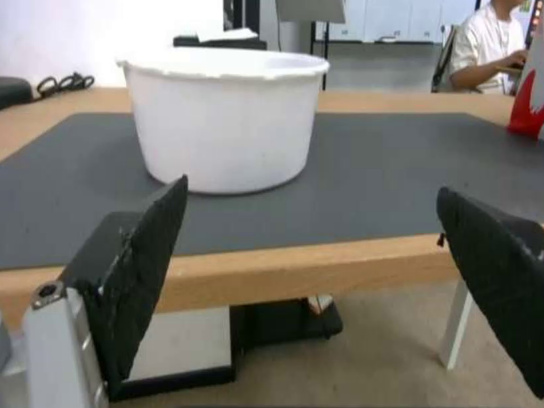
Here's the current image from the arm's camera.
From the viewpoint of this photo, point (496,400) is 1.11 m away.
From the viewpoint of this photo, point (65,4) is 0.75 m away.
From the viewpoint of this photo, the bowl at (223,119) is 0.30 m away.
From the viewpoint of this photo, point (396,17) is 2.83 m away.
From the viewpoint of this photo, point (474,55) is 1.88 m away.
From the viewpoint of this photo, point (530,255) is 0.08 m away.
